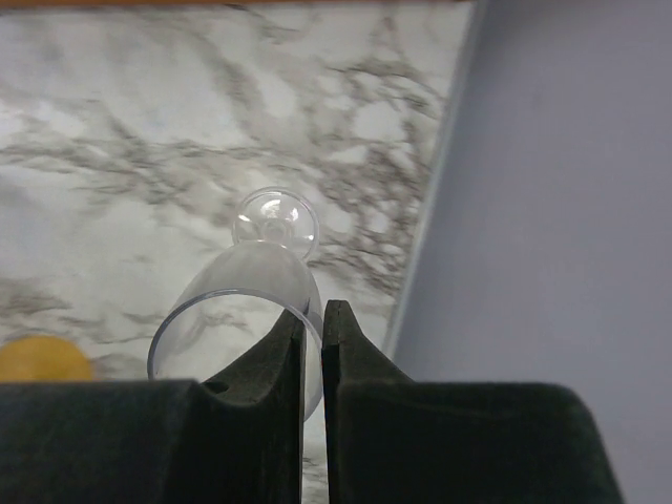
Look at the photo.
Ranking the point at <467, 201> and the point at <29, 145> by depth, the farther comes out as the point at <467, 201>.
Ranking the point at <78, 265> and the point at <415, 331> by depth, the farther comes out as the point at <415, 331>.
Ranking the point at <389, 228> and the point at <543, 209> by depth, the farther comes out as the point at <389, 228>.
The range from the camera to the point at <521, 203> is 0.374 m.
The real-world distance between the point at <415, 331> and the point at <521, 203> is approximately 0.177 m.
